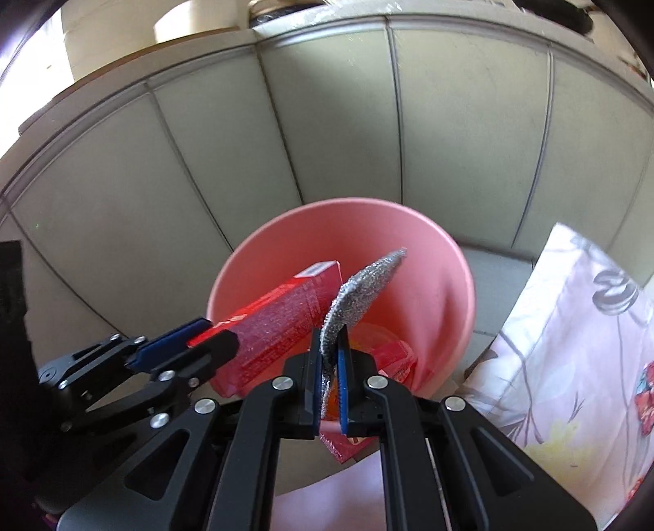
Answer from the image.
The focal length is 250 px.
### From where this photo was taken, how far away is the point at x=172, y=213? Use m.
About 0.465 m.

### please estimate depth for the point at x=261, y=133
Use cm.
About 64.9 cm.

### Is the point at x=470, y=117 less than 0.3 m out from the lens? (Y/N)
N.

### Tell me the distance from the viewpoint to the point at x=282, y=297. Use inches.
About 6.6 in.

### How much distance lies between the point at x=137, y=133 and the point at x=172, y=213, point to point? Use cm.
About 19.8 cm.

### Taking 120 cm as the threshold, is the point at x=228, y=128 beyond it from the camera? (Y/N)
N.

